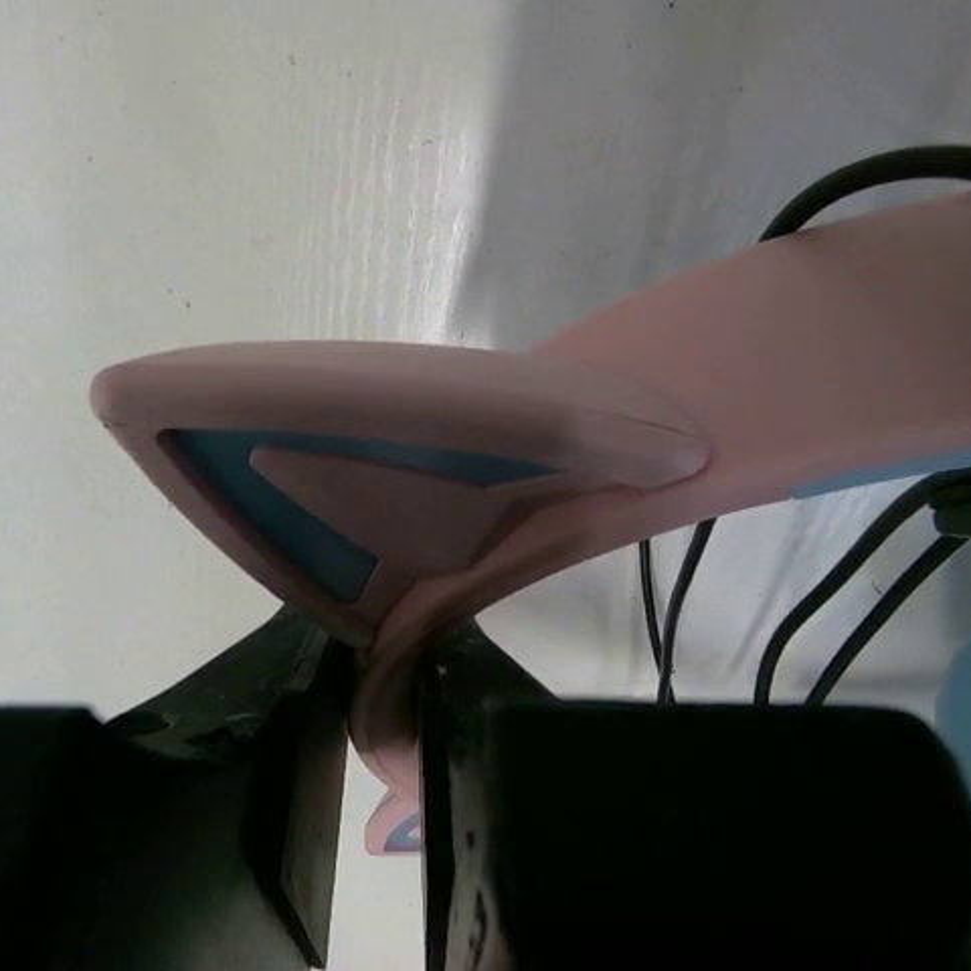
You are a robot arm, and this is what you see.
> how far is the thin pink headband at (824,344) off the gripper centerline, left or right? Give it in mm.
Probably 43mm to the right.
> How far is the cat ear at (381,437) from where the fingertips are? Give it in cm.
8.1cm.
